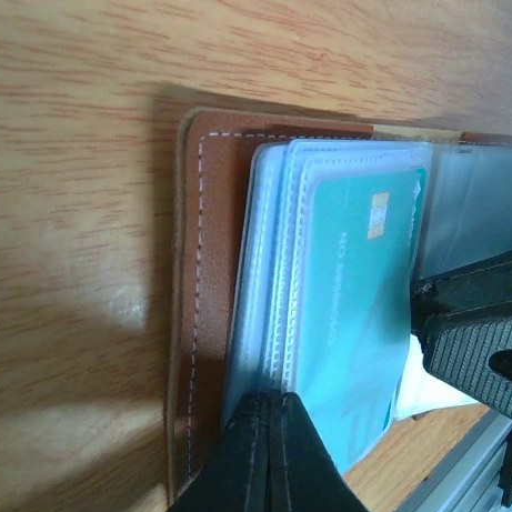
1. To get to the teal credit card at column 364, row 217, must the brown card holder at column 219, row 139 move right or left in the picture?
Right
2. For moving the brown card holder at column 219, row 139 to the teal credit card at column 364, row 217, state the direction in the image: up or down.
Down
